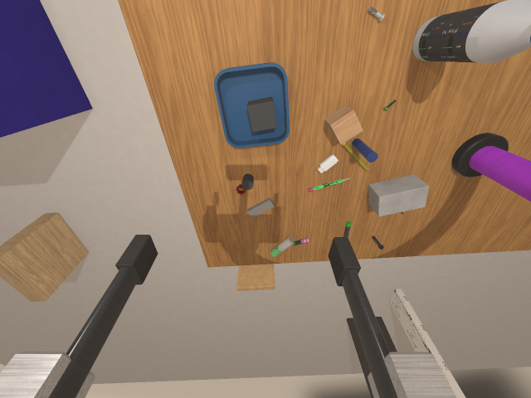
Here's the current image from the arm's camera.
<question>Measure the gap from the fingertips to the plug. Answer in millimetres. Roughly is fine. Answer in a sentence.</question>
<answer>It's 354 mm.</answer>
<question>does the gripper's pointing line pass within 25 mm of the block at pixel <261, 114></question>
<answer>Yes</answer>
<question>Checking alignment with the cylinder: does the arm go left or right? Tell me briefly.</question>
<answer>right</answer>
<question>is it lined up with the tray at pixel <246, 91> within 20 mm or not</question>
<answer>No</answer>
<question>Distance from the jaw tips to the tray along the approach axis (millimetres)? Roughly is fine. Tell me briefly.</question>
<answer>Estimated 320 mm.</answer>
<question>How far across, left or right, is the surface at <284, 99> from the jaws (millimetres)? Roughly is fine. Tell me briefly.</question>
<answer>49 mm right, approximately.</answer>
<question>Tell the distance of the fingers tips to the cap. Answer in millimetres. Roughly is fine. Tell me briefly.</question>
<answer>Something like 315 mm.</answer>
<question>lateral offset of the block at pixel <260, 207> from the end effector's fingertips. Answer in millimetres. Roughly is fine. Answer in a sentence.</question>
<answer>I'd say 5 mm right.</answer>
